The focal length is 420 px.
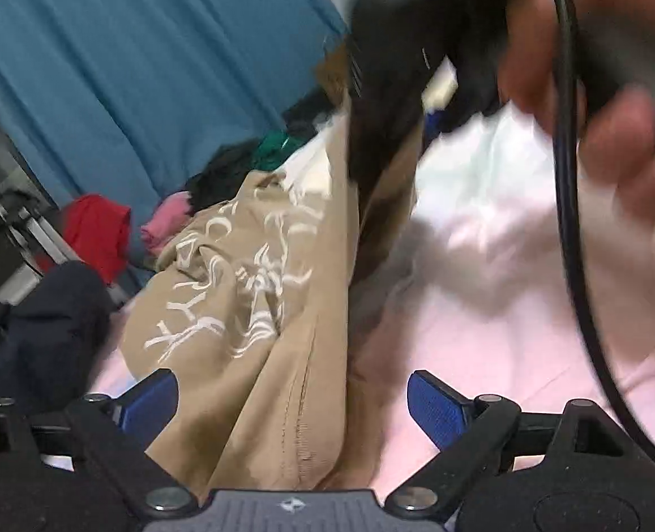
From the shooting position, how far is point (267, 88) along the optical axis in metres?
1.840

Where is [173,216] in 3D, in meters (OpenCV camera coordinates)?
(-0.581, -0.191, 1.517)

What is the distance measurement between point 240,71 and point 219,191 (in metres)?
0.697

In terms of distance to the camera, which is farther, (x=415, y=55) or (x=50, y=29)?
(x=50, y=29)

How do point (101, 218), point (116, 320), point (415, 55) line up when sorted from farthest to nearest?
1. point (101, 218)
2. point (116, 320)
3. point (415, 55)

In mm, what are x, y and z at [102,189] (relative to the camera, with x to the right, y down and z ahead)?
(-915, -320, 1535)

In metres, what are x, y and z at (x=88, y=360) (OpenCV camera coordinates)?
(-0.323, 0.127, 0.495)

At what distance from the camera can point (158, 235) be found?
4.828ft

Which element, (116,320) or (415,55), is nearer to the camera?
(415,55)

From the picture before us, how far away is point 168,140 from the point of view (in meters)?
1.659

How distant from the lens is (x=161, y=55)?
5.282 feet

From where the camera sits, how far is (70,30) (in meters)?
1.406

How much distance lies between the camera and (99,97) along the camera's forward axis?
1534 millimetres

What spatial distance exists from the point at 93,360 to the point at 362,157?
494 millimetres

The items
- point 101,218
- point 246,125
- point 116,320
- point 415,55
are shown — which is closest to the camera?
point 415,55

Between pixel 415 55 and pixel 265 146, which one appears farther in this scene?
pixel 265 146

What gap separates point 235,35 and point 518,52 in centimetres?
198.0

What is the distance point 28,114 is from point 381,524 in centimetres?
195.9

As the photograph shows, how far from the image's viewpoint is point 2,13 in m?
1.223

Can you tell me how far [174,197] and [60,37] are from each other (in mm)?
965

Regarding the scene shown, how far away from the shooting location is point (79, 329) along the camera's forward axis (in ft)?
1.608

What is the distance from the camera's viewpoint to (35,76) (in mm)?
1361

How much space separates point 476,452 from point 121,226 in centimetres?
144.9
